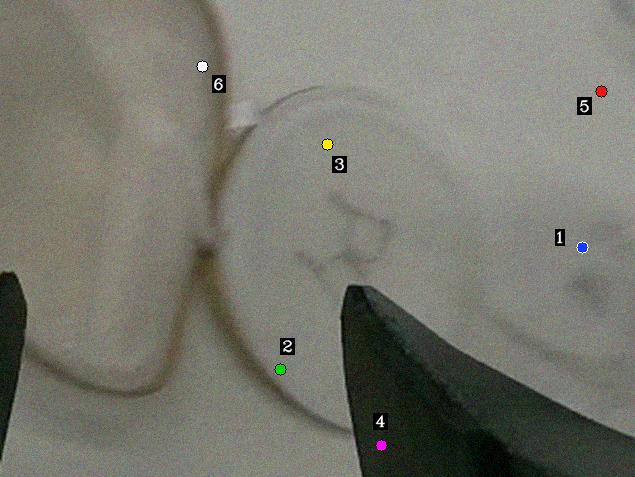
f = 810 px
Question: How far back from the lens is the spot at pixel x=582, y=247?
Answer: 18.4 inches

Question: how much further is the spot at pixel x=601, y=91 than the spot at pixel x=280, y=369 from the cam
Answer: 5.1 inches

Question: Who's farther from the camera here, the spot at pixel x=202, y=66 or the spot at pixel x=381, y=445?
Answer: the spot at pixel x=202, y=66

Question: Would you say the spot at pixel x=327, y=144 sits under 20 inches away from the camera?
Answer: yep

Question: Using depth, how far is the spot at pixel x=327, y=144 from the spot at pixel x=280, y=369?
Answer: 4.4 inches

